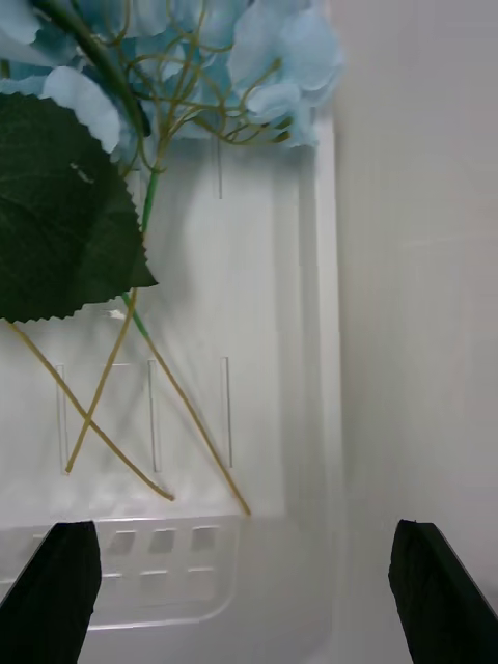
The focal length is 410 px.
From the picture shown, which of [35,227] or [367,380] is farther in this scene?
[367,380]

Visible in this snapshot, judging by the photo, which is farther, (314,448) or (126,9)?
(314,448)

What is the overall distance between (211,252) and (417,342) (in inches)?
6.18

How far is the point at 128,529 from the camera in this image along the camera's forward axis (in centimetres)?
25.7

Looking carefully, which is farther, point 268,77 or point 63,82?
point 268,77

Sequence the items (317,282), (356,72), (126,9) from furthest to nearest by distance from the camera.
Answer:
(356,72), (317,282), (126,9)

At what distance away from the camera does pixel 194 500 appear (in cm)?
26.8

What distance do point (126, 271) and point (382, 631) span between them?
30.9 centimetres

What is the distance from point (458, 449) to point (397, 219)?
0.170 meters

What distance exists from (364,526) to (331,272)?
0.185m

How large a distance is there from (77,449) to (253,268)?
0.165 meters

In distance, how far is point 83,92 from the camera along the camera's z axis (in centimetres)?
17.0

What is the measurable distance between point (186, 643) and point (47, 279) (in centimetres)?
16.5

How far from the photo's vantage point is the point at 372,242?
0.925ft

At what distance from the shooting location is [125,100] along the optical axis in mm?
197

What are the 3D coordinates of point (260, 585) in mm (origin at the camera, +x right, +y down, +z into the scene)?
(7, 128, 204)

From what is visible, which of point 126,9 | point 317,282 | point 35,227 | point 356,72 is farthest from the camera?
point 356,72

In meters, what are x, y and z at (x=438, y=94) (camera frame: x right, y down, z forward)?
(0.133, -0.166, 0.280)

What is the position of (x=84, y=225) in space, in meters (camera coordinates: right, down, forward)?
(-0.072, -0.047, 0.179)

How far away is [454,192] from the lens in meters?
0.284

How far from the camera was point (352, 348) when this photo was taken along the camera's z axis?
28.4 cm

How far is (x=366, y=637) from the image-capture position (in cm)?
29.3

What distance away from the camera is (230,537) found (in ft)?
0.805
